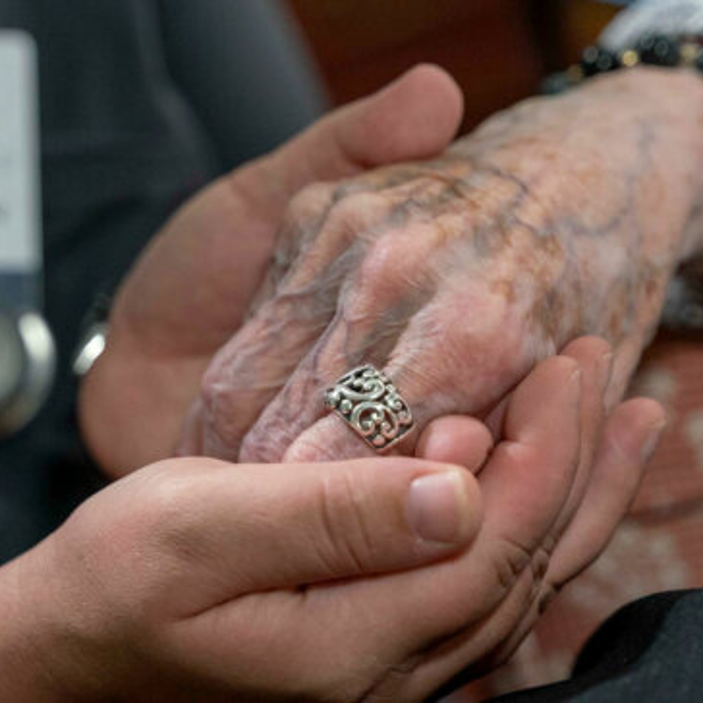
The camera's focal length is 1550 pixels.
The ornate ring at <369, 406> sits 340 millimeters from the camera.
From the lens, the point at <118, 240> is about 546 millimeters away.
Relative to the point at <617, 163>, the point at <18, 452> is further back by 106 millimeters.
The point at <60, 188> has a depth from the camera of 538 millimeters.
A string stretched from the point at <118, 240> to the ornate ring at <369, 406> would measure 225 millimeters.
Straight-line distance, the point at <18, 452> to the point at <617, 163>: 220 millimeters.
